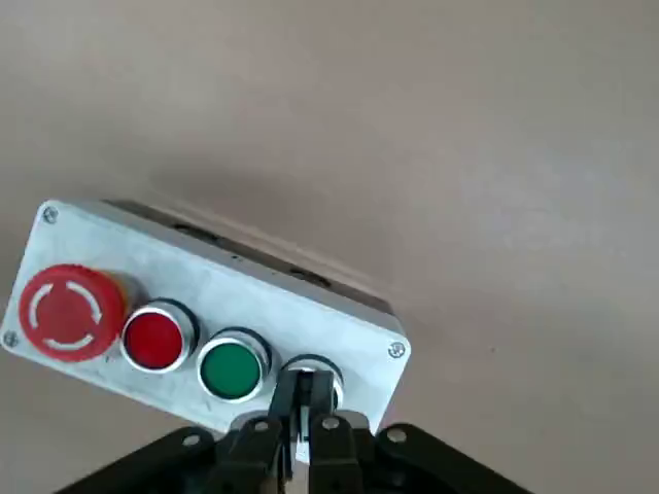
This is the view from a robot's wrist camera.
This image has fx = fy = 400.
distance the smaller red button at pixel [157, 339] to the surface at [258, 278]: 47 mm.
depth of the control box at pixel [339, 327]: 168 mm.
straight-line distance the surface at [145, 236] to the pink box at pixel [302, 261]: Not in view.
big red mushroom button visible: Yes.
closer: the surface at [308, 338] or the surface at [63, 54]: The surface at [308, 338].
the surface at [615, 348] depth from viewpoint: 234 mm.
